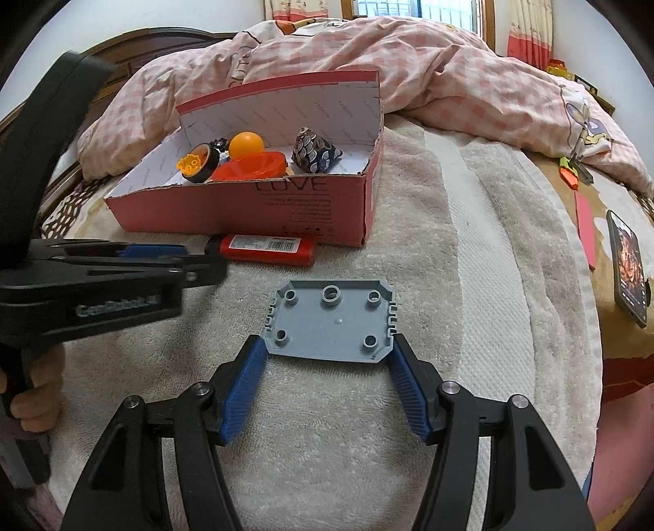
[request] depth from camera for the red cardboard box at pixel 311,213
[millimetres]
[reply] ~147 mm
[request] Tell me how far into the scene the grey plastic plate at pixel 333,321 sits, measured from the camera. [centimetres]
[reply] ~12.6 cm
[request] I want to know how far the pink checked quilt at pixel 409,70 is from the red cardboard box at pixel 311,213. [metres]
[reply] ~0.293 m
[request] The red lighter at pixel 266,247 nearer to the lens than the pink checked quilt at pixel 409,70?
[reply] yes
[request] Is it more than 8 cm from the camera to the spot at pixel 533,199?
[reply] yes
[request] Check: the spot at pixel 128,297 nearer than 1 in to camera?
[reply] no
